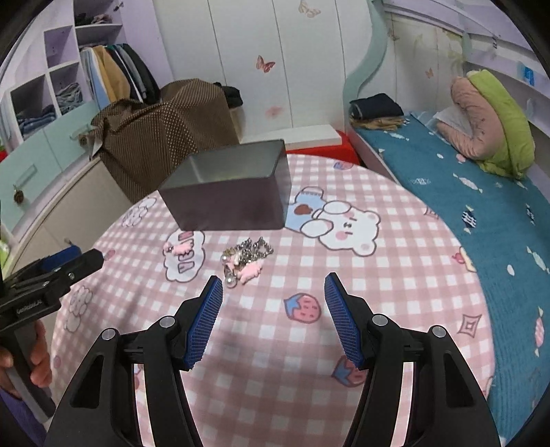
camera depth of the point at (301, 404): 4.4 inches.
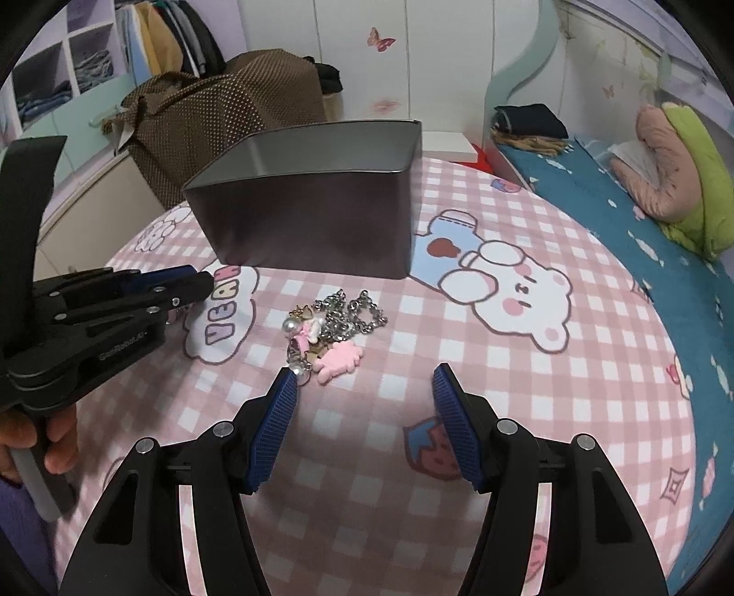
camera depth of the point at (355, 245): 6.1 inches.
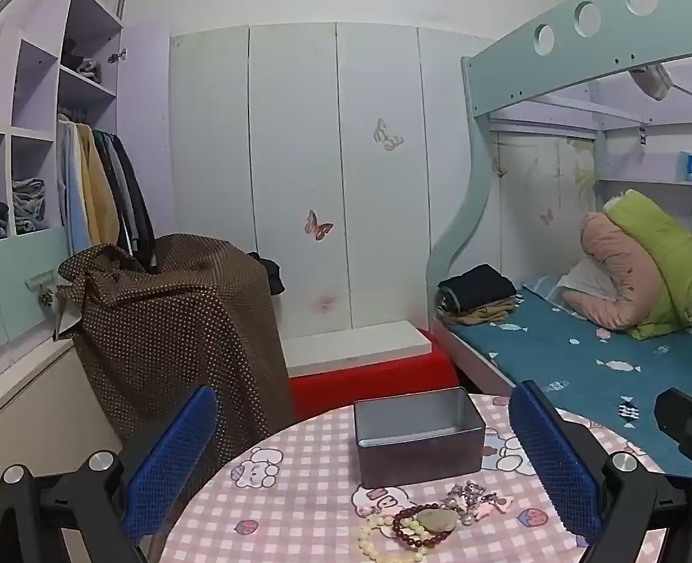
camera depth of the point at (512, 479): 13.8 inches.
